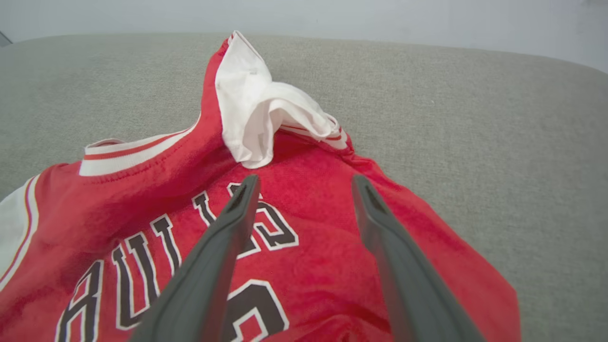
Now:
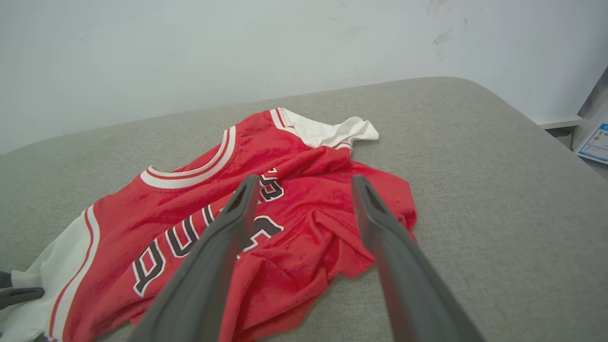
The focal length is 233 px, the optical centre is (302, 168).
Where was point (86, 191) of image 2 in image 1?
[50, 139]
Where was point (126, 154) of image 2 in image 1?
[108, 90]
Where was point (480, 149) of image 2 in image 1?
out of view
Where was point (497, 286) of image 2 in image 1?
out of view
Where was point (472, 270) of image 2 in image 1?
out of view
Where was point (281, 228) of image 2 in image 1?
[286, 320]
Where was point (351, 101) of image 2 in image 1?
[442, 77]
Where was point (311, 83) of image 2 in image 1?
[380, 22]
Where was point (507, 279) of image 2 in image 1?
out of view
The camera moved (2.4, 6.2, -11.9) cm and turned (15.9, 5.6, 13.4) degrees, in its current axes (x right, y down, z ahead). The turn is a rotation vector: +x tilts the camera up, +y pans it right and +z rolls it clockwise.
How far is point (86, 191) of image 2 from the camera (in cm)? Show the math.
Match in image 1: (50, 139)
Lens distortion: too large to triangulate
Depth ≈ 31.3 cm
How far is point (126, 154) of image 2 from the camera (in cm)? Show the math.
Match in image 1: (108, 90)
Lens distortion: too large to triangulate
Depth ≈ 37.0 cm
